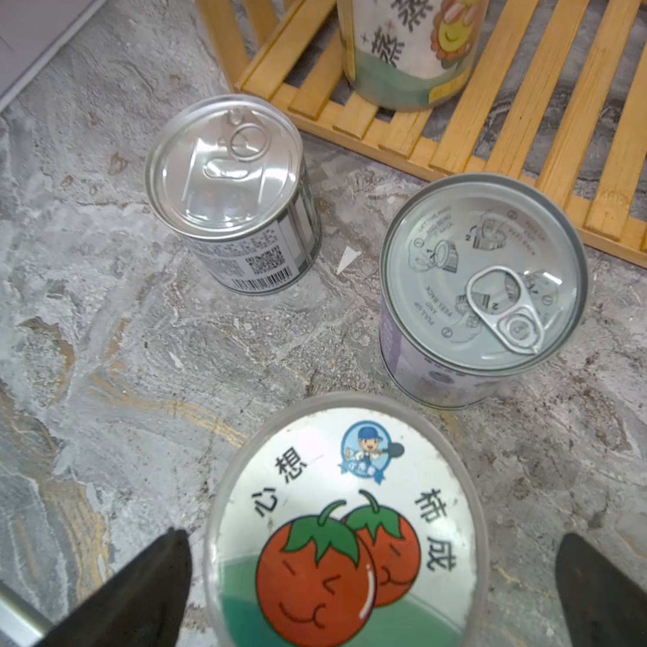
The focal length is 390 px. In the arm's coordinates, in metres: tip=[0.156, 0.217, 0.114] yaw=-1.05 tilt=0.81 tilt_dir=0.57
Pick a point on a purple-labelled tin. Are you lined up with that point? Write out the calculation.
Purple-labelled tin: at (485, 268)
Spot straight below the gripper: (377, 542)
Gap right in the image ~ 0.039 m
Gap up in the image ~ 0.085 m
Image right, in the arm's axes = (cos(yaw), sin(yaw)) = (cos(-1.05), sin(-1.05)) = (0.498, -0.867)
Image up, in the arm's axes = (-sin(yaw), cos(yaw)) = (0.867, 0.498)
Move = gap right * image right + gap up * image up = 0.039 * (0.498, -0.867) + 0.085 * (0.867, 0.498) = (0.093, 0.009) m
New position = tip + move = (0.156, 0.217) + (0.093, 0.009) = (0.249, 0.226) m
Distance to move = sqrt(0.093**2 + 0.009**2) = 0.093 m
Lined up (within 0.02 m)? 0.093 >= 0.02, so no
